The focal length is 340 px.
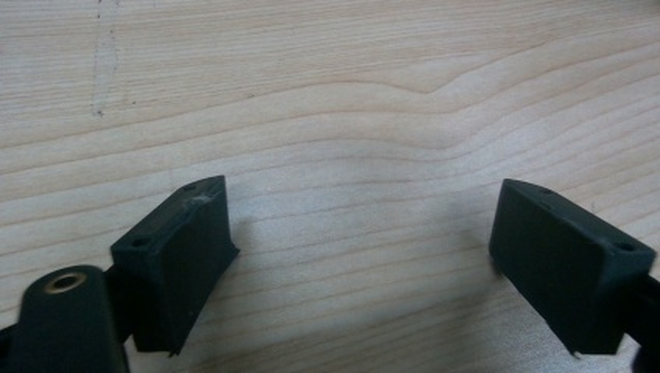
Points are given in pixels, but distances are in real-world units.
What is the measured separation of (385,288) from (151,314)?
0.070 metres

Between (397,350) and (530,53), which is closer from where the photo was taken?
(397,350)

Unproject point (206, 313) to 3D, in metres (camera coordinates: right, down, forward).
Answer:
(-0.040, 0.041, 0.109)

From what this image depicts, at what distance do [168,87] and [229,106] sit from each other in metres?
0.030

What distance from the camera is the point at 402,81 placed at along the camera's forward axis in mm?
148

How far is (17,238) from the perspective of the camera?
119 millimetres

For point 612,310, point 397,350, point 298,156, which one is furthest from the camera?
point 298,156

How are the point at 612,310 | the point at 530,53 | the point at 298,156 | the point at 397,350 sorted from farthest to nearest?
the point at 530,53
the point at 298,156
the point at 397,350
the point at 612,310

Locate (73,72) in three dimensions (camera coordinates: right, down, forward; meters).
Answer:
(-0.115, -0.052, 0.151)

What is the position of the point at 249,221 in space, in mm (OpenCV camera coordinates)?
(-29, 12, 121)

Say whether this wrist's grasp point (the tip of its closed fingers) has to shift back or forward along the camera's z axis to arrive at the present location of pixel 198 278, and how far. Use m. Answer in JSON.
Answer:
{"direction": "back", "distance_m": 0.035}

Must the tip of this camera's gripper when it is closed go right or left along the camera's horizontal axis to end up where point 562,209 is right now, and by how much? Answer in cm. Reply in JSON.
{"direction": "right", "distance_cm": 4.3}

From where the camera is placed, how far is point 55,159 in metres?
0.132

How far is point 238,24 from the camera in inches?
6.43

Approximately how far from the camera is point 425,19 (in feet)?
0.536

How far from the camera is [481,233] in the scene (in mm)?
119

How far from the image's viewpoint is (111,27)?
16.2 centimetres

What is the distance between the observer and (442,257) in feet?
0.378

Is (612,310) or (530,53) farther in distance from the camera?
(530,53)

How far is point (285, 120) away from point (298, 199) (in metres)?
0.036

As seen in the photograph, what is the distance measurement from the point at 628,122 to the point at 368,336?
13.6 centimetres

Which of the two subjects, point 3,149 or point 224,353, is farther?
point 3,149

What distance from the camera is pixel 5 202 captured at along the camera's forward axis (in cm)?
12.5

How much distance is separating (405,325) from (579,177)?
0.088 meters

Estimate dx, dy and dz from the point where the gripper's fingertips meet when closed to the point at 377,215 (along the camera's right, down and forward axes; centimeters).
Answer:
(0.7, 0.3, 0.9)

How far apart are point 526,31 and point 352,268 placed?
0.461 feet

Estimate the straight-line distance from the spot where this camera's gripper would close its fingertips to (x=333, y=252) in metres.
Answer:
0.018
